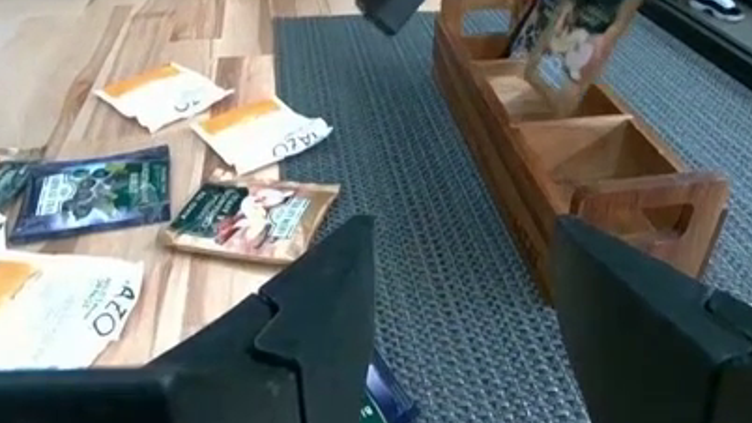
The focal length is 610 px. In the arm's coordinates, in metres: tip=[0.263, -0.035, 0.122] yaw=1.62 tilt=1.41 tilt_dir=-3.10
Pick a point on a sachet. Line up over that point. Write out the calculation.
Sachet: at (577, 34)
Going straight down, the gripper lands: below the image
Gap right in the image ≈ 0.082 m
Gap up in the image ≈ 0.236 m
Image right, in the arm's axes = (cos(yaw), sin(yaw)) = (cos(1.62), sin(1.62)) = (-0.049, 0.999)
Image up, in the arm's axes = (-sin(yaw), cos(yaw)) = (-0.999, -0.049)
Move = gap right × image right + gap up × image up = 0.082 × (-0.049, 0.999) + 0.236 × (-0.999, -0.049) = (-0.240, 0.070) m
New position = tip + move = (0.263, -0.035) + (-0.240, 0.070) = (0.023, 0.035) m
Length of the move = √((-0.240)² + 0.070²) = 0.250 m
Lined up to begin with (within 0.02 m)? 0.250 ≥ 0.02, so no
